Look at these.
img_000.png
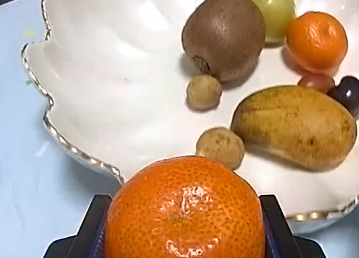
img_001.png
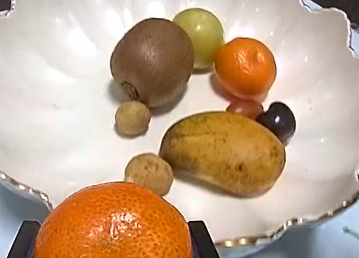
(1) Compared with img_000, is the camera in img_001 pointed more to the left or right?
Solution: right
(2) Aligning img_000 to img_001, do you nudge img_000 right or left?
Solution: left
